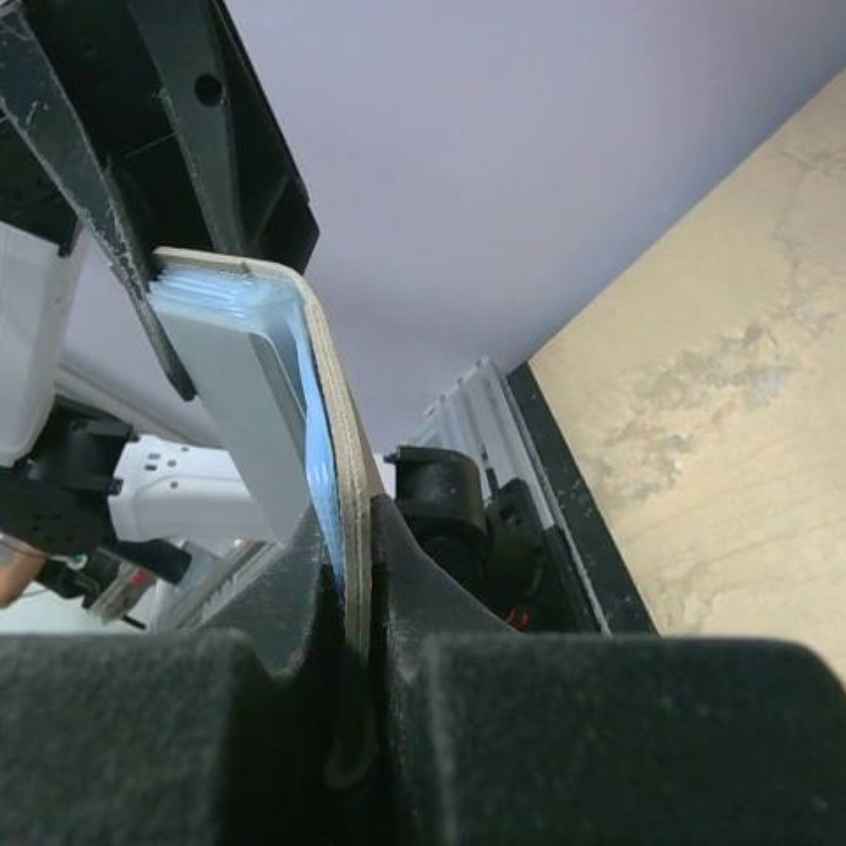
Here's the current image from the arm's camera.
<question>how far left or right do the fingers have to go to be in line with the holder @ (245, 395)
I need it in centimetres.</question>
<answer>2.7 left</answer>
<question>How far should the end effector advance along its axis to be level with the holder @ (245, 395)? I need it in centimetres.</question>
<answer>3.4</answer>
